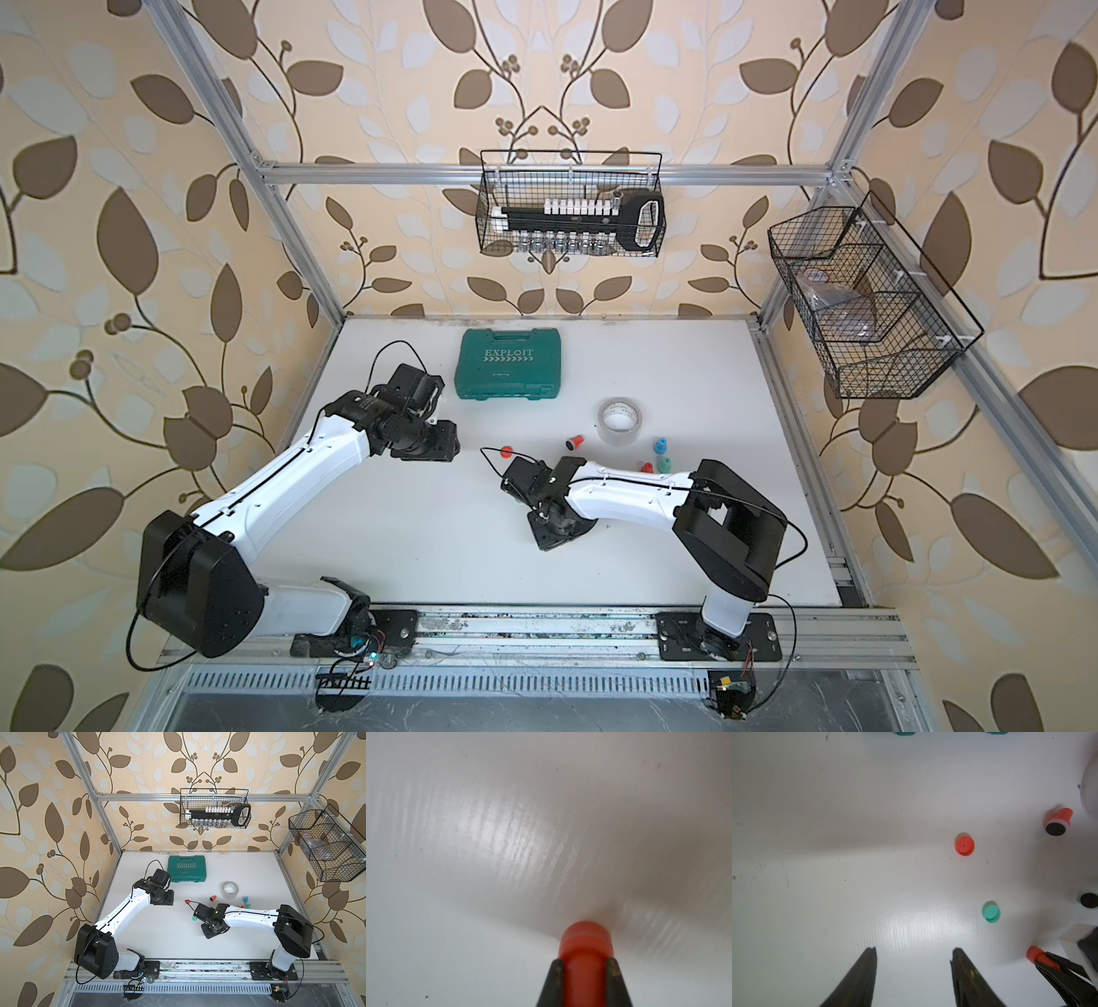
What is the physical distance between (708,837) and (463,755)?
0.325 feet

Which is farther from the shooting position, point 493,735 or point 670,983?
point 670,983

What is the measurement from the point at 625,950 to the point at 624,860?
0.149 feet

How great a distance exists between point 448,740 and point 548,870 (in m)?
0.058

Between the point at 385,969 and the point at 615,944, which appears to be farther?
the point at 385,969

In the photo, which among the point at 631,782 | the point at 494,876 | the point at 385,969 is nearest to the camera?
the point at 631,782

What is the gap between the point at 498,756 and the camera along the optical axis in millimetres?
81

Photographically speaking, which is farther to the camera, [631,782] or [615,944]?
[615,944]

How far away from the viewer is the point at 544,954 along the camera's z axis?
11.6 centimetres

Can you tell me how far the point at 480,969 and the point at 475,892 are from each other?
0.043 metres

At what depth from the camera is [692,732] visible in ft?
0.221

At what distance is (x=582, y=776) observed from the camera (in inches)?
3.12

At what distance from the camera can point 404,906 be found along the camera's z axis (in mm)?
114

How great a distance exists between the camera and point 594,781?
3.11 inches

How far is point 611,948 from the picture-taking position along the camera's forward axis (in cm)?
9.4

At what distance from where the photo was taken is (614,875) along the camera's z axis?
9.3cm

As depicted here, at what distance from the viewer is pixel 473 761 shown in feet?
0.273

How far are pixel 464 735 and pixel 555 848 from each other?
0.163 feet

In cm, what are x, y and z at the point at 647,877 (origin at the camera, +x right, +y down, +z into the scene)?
(4.3, 0.3, 9.1)

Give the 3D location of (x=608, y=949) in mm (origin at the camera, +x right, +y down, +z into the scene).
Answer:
(25, 31, 92)

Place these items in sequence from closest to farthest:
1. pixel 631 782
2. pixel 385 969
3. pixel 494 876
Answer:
pixel 631 782, pixel 494 876, pixel 385 969

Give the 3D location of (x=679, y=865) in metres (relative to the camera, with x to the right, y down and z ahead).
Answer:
(0.056, -0.002, 0.087)

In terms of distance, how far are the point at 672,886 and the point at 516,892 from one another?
0.227 feet
